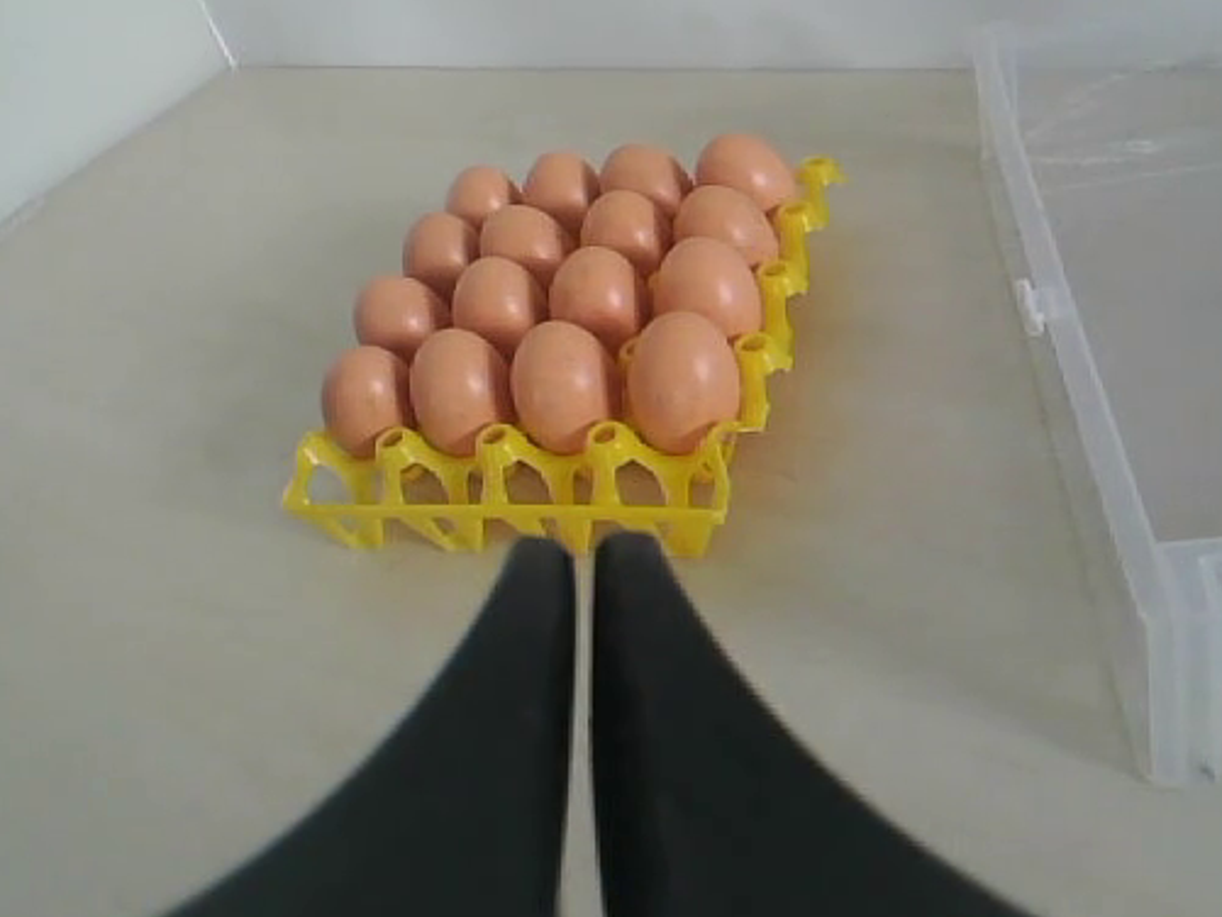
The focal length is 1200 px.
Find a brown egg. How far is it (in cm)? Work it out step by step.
Location: (684, 379)
Opposite edges: (684, 313), (684, 452)
Span in the image = 452 - 313 = 139 px
Real span ≈ 5.4 cm
Depth = focal length · real span / span in the image = 1200 · 5.4 / 139 = 46.6 cm
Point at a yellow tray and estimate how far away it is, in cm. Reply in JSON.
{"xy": [445, 496], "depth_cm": 49.6}
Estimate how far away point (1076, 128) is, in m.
0.620
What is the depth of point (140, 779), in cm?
44.5
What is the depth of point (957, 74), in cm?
70.9
